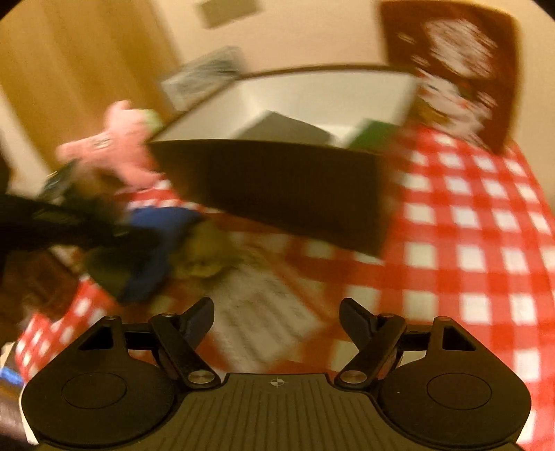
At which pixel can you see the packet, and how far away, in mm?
(257, 312), 240 mm

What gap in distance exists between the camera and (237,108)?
462 mm

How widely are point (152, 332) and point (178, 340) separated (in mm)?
15

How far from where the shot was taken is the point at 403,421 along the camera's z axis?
0.129 ft

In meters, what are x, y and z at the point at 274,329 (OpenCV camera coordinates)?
(-0.002, 0.080, 0.224)

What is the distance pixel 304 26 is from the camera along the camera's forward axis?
45.2cm

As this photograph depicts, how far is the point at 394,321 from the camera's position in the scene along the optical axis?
88 millimetres

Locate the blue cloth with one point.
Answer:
(153, 249)

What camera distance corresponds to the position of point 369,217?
0.203 m

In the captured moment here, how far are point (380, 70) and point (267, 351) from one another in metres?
0.384

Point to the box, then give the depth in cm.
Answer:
(277, 191), 24.6 cm

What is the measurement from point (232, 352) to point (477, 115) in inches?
17.06

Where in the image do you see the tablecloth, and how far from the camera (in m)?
[468,243], 0.214 m

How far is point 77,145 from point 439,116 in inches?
25.78

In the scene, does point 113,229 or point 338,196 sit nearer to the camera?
point 113,229

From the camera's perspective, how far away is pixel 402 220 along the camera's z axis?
0.850 ft

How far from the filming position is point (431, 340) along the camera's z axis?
6.9 cm

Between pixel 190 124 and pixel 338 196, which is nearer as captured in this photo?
pixel 338 196

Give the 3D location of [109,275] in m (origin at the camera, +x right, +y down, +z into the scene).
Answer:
(-0.195, 0.041, 0.255)

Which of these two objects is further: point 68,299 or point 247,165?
point 68,299

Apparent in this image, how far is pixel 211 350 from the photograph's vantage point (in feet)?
0.739
